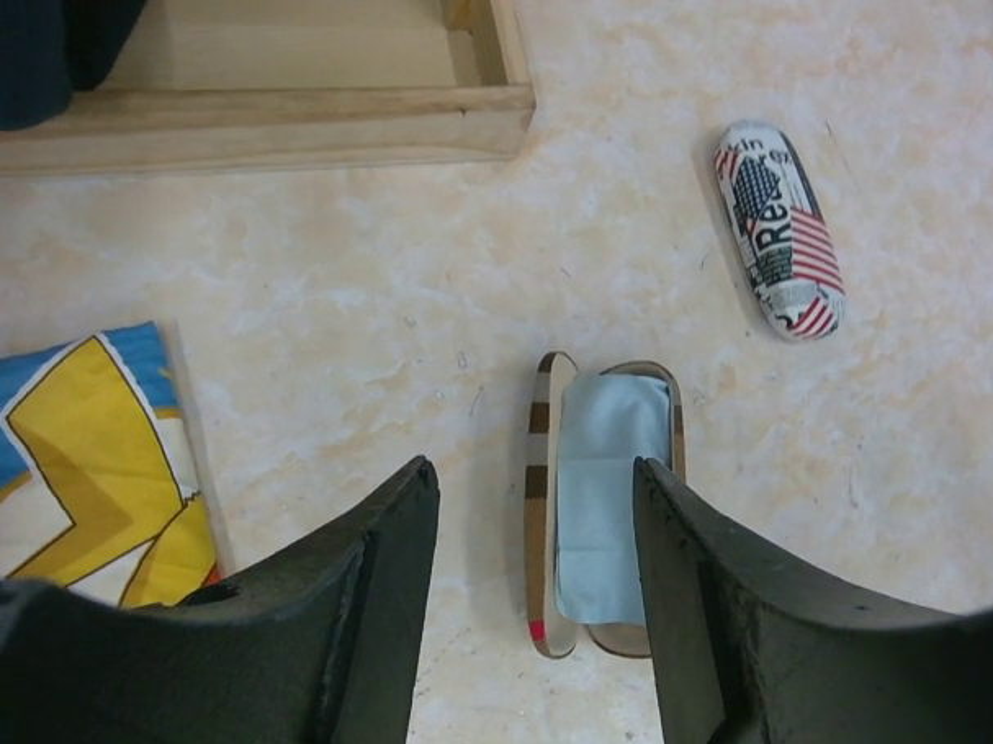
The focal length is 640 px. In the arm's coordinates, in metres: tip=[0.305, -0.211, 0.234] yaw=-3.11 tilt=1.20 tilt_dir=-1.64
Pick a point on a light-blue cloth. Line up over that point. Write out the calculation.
Light-blue cloth: at (615, 424)
Where the gripper would land: (442, 547)
Error right in the picture: about 0.089 m
Error up in the picture: about 0.066 m
Picture right, in the arm's axes = (cos(yaw), sin(yaw)) = (cos(-3.11), sin(-3.11)) = (-1.000, -0.032)
Picture up, in the arm's axes = (-sin(yaw), cos(yaw)) = (0.032, -1.000)
Move = error right * picture right + error up * picture up = 0.089 * (-1.000, -0.032) + 0.066 * (0.032, -1.000) = (-0.087, -0.069) m
Target = tip + move = (0.305, -0.211) + (-0.087, -0.069) = (0.218, -0.280) m
Distance to move = sqrt((-0.087)^2 + (-0.069)^2) = 0.111 m
Lined up already (within 0.02 m)? 0.111 >= 0.02, so no
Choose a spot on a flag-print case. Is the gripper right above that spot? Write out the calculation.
Flag-print case: at (776, 219)
Where the gripper would land: (442, 547)
Error right in the picture: about 0.202 m
Error up in the picture: about 0.208 m
Picture right, in the arm's axes = (cos(yaw), sin(yaw)) = (cos(-3.11), sin(-3.11)) = (-1.000, -0.032)
Picture up, in the arm's axes = (-sin(yaw), cos(yaw)) = (0.032, -1.000)
Move = error right * picture right + error up * picture up = 0.202 * (-1.000, -0.032) + 0.208 * (0.032, -1.000) = (-0.195, -0.214) m
Target = tip + move = (0.305, -0.211) + (-0.195, -0.214) = (0.110, -0.425) m
Distance to move = sqrt((-0.195)^2 + (-0.214)^2) = 0.290 m
Lined up (within 0.02 m)? 0.290 >= 0.02, so no
